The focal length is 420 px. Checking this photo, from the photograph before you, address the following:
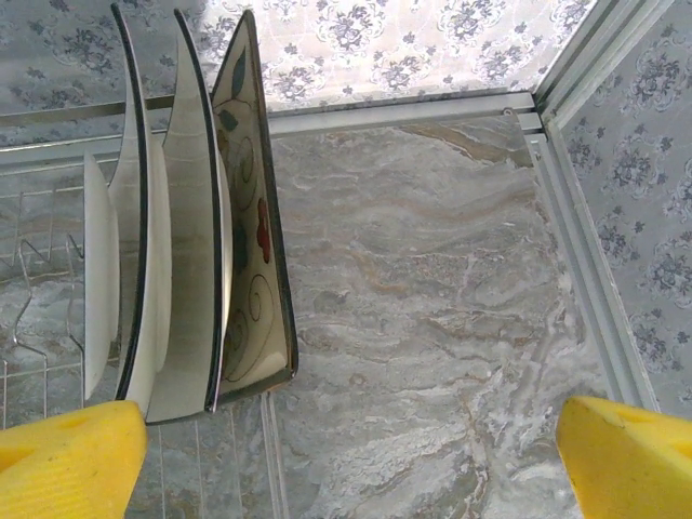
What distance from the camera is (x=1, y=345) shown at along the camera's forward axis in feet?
1.252

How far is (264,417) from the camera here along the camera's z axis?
0.374 meters

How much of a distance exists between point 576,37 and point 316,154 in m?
0.299

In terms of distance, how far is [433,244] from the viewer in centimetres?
43.2

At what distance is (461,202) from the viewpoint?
17.66 inches

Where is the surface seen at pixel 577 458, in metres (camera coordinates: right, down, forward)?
(0.048, 0.042, 0.087)

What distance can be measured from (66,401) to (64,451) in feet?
1.226

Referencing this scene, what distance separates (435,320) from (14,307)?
1.306 feet

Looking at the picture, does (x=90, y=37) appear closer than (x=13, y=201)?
Yes

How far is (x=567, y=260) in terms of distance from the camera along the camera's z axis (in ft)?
1.433

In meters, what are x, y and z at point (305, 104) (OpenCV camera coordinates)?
(-0.048, -0.177, 0.479)

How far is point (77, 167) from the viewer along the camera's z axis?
43.8 centimetres

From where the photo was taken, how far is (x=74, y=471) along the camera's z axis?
0.072 m

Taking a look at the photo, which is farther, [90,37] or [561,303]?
[561,303]

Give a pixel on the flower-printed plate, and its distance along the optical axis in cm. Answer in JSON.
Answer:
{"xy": [252, 226], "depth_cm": 25.2}

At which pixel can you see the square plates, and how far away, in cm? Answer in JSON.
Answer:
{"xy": [180, 238], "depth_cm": 22.2}

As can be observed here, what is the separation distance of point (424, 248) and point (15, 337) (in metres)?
0.393

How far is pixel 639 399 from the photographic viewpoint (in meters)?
0.443

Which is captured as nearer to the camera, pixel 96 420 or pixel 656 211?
pixel 96 420
